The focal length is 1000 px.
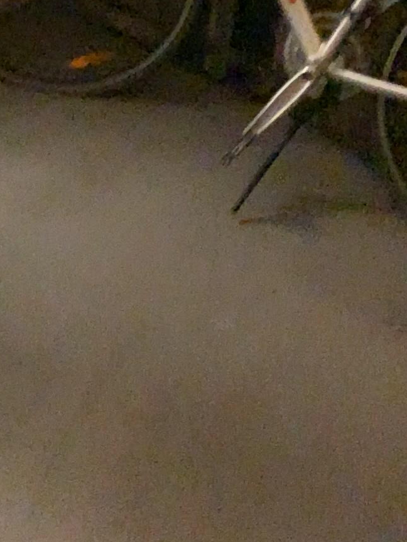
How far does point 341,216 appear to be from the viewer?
81.6 inches

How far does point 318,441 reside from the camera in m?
1.64

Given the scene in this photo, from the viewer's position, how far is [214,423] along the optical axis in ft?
5.38

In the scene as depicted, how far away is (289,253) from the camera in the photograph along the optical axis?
1.96 meters

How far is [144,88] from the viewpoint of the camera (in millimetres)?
2342

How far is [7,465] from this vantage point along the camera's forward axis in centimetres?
153

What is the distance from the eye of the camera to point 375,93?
1874 mm

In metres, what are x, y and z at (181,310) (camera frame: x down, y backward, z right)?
(0.07, -1.81, -0.04)

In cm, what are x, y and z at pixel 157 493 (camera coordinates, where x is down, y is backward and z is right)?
(33, -153, -7)

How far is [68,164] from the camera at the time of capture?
2.08 metres

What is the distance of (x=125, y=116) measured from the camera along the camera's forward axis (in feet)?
7.30

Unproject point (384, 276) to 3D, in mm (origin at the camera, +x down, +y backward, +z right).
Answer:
(9, -1945, 339)
